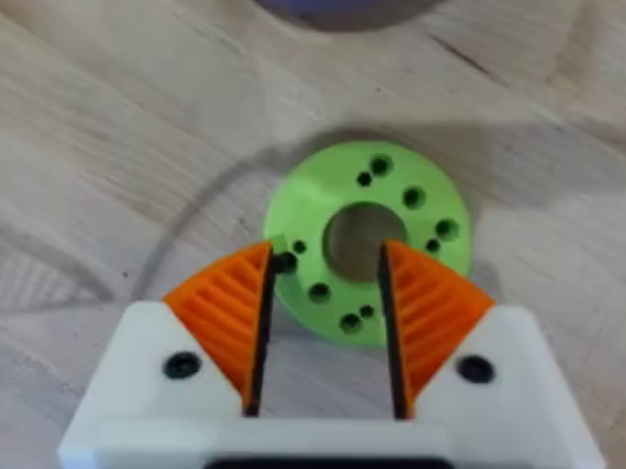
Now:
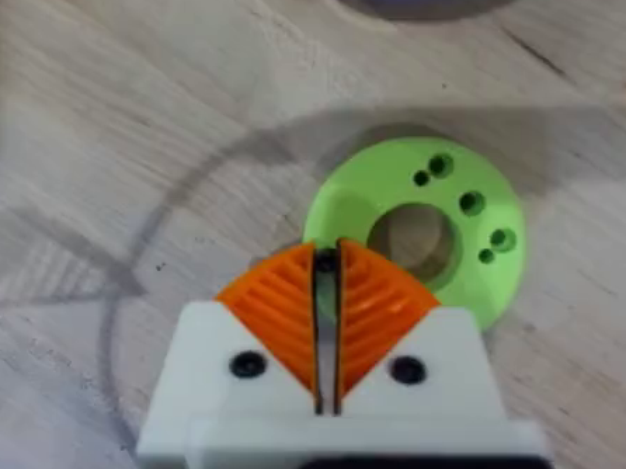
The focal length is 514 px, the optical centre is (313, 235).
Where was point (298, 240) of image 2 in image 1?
[254, 242]
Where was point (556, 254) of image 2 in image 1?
[495, 242]
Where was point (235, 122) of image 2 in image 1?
[187, 134]
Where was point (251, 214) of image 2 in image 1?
[208, 218]
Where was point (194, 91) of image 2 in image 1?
[148, 108]
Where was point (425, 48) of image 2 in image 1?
[359, 56]
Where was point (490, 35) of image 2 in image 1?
[418, 41]
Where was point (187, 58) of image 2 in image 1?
[140, 77]
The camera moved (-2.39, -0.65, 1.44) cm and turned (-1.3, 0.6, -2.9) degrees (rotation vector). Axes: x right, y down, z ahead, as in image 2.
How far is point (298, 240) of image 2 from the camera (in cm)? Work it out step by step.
Same point in image 1: (254, 242)
Lens distortion: small
Corrected for the turn = (254, 242) rotated by (1.3, -0.6, 2.9) degrees = (249, 227)
Shift in x = 249 - 298 = -49 px
Pixels from centre = 249 - 313 = -64 px
Depth = (focal length × move right - pixels from centre × move ahead) / shift = (514 × (-2.39) - (-64) × 1.44) / (-49) = (-1228.46 - (-92.16)) / (-49) = -1136.3 / (-49) = 23.2 cm
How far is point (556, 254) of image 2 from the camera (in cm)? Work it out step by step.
Same point in image 1: (495, 242)
Lens distortion: small
Corrected for the turn = (495, 242) rotated by (1.3, -0.6, 2.9) degrees = (489, 239)
Shift in x = 489 - 556 = -67 px
Pixels from centre = 489 - 313 = 176 px
Depth = (focal length × move right - pixels from centre × move ahead) / shift = (514 × (-2.39) - 176 × 1.44) / (-67) = (-1228.46 - 253.44) / (-67) = -1481.9 / (-67) = 22.1 cm
